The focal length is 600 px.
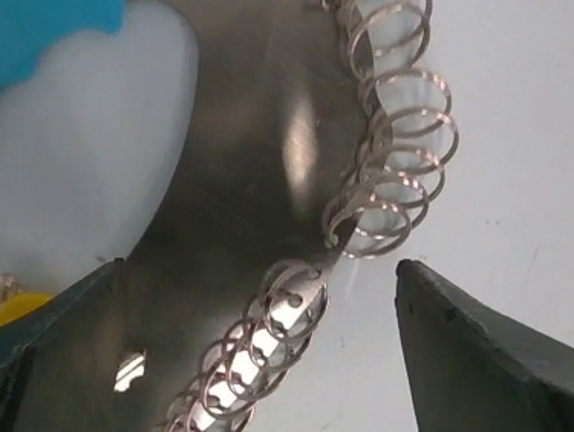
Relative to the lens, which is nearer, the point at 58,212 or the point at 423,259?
the point at 58,212

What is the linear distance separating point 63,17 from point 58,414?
9.2cm

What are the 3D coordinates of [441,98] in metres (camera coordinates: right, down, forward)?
(0.042, -0.032, 0.164)

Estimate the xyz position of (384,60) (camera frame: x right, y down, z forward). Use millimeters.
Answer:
(26, -41, 158)

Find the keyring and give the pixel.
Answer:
(280,132)

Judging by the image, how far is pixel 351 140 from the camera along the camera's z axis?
0.161 m

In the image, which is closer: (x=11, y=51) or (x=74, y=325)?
(x=74, y=325)

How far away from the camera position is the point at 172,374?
0.168 metres

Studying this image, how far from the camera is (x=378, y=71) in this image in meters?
0.158

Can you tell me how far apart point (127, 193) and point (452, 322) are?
89 mm

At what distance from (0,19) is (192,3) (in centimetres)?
4.5

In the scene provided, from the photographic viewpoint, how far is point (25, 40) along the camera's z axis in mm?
140

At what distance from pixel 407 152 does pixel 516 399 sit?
0.094 metres

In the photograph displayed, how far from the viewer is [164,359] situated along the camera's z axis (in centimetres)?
16.7

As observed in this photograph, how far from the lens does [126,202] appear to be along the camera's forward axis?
0.156 metres

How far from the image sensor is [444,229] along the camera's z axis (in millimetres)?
173

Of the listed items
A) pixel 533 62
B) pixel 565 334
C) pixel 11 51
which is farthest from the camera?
pixel 565 334

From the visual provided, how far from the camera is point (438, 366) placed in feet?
0.387
